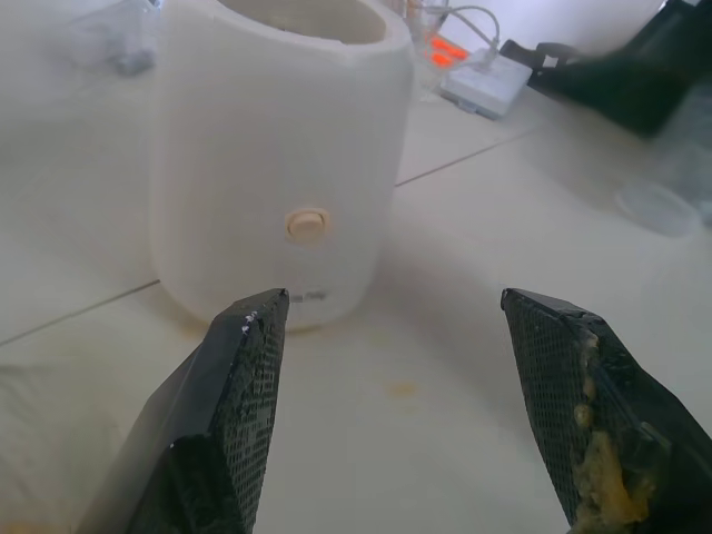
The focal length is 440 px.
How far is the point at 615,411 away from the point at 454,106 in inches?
20.75

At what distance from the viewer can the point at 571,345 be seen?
0.072 metres

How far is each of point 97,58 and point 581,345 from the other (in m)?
0.465

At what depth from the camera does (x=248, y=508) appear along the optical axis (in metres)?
0.068

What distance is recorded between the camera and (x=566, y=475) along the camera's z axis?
7.2 cm

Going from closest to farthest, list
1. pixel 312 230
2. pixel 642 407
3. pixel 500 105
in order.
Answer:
1. pixel 642 407
2. pixel 312 230
3. pixel 500 105

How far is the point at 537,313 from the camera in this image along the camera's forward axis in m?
0.085

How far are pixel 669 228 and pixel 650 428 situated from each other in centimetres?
49.8

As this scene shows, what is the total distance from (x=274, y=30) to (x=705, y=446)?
0.537 feet

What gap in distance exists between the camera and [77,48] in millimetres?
385

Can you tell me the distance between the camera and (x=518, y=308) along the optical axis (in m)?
0.094

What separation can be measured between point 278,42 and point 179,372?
13.0 cm

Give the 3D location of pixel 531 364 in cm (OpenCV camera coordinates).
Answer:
(3.6, 2.0, 8.8)

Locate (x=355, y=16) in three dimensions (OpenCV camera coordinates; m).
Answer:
(0.001, -0.124, 0.216)

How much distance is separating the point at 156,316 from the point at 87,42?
1.028 feet

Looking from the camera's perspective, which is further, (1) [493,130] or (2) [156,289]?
(1) [493,130]

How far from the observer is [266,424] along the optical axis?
7.9 cm

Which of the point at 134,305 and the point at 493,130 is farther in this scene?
the point at 493,130

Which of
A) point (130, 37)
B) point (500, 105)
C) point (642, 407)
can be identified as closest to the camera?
point (642, 407)

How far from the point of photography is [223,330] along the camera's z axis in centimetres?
7.1

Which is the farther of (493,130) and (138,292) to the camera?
(493,130)

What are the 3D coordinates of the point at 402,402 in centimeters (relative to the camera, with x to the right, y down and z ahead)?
(2.3, 6.3, 20.7)

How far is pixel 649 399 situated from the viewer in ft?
0.201
